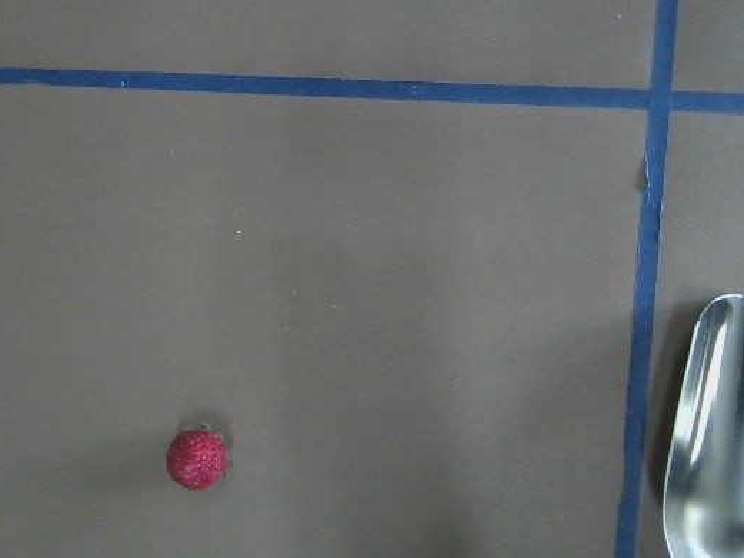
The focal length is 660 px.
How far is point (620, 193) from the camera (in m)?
0.336
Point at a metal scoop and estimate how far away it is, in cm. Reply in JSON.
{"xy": [740, 471], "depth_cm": 31.1}
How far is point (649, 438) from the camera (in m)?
0.335
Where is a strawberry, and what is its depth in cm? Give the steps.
Pixel: (197, 454)
Endpoints: (189, 430), (204, 489)
Size in the image = sqrt((204 - 189)**2 + (489 - 430)**2) = 61 px
Physical size ~ 3.1 cm
Distance = focal length * physical size / size in the image = 660 * 3.1 / 61 = 33.5 cm
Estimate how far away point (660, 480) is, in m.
0.334
